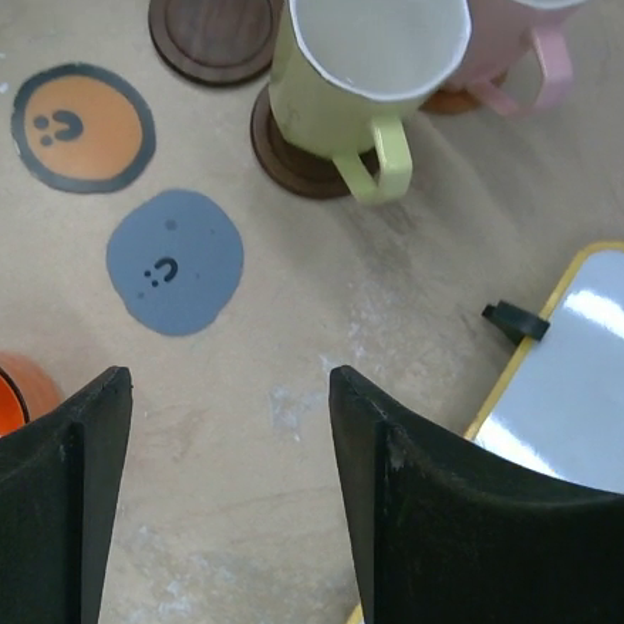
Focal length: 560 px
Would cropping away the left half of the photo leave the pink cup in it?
yes

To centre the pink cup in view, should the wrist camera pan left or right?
right

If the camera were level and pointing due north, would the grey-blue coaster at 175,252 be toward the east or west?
west

